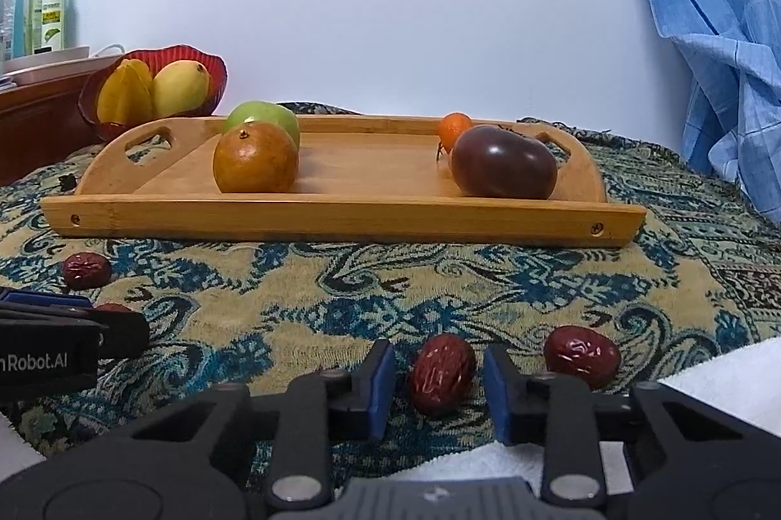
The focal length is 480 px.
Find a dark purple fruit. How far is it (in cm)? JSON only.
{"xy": [494, 162], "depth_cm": 27.0}
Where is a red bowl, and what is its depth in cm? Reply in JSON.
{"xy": [90, 87], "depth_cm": 52.6}
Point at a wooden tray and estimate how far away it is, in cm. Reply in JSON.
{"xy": [374, 179], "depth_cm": 34.6}
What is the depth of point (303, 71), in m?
0.759
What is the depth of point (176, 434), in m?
0.072
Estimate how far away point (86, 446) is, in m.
0.055
